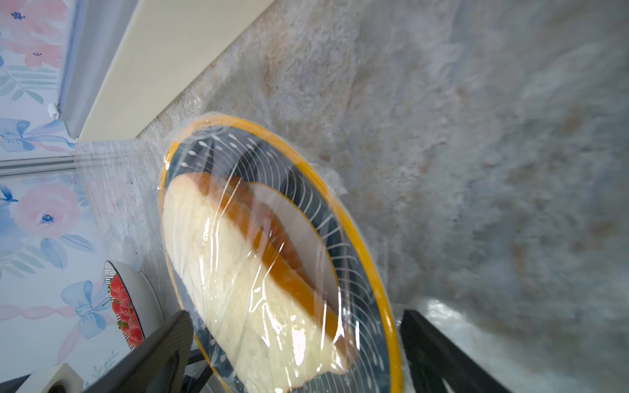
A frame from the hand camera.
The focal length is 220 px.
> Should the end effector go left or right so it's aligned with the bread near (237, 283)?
My answer: left.
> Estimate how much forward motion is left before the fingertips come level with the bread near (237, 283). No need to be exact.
Roughly 1 in.
